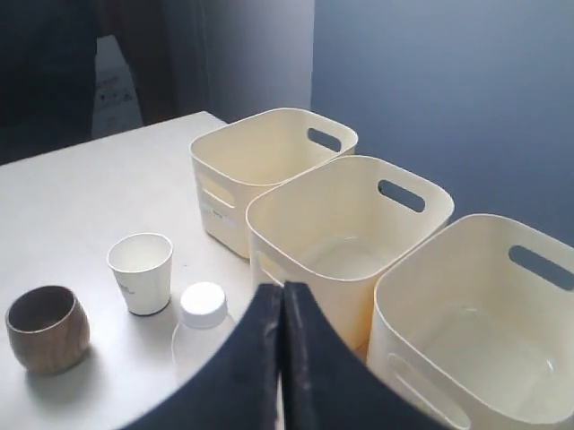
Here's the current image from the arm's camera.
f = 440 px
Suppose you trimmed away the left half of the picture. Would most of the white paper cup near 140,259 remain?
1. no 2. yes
1. no
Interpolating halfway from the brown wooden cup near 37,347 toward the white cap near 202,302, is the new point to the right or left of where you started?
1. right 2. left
1. right
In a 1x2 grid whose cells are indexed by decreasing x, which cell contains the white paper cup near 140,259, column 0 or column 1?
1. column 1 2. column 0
1. column 1
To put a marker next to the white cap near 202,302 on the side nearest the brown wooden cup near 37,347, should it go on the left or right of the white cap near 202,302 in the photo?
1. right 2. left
2. left
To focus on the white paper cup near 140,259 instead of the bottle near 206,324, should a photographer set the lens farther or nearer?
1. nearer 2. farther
2. farther
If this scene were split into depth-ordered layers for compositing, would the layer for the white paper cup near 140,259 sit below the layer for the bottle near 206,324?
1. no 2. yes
2. yes
